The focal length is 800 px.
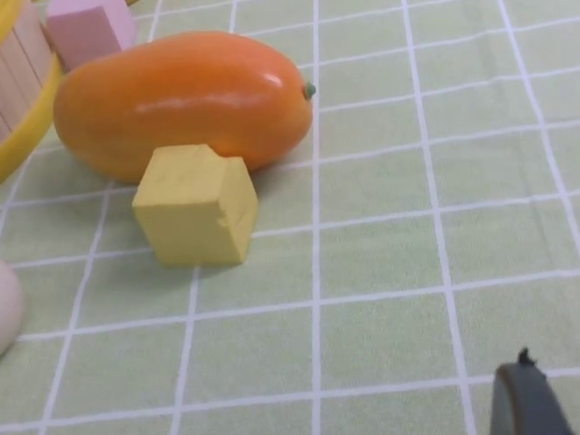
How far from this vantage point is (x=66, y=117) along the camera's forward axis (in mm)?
346

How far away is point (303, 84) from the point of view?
1.082 ft

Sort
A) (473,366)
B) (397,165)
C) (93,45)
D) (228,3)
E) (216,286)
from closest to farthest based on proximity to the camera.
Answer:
(473,366), (216,286), (397,165), (93,45), (228,3)

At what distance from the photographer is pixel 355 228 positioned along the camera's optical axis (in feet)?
1.03

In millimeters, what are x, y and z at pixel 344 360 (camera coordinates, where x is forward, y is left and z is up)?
(271, -19, -49)

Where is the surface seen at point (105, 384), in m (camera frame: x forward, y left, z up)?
(0.286, 0.066, -0.060)

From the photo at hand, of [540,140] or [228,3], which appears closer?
[540,140]

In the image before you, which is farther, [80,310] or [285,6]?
[285,6]

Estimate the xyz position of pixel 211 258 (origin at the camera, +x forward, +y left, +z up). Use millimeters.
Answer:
(313, 31, -16)

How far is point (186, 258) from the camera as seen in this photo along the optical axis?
0.32 metres

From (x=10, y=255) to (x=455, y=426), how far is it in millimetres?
206

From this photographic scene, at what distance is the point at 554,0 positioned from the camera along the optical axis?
397 millimetres

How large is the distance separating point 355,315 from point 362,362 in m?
0.02

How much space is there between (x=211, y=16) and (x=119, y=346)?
9.23 inches

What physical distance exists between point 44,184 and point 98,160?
0.05 m

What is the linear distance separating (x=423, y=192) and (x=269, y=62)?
81mm

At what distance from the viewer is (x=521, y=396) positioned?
0.325 feet

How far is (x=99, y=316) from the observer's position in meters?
0.31

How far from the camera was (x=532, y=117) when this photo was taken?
1.114 feet

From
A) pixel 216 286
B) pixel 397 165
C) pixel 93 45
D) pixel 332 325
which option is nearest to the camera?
pixel 332 325

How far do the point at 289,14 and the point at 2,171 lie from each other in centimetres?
17.6

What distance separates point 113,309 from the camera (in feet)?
1.02
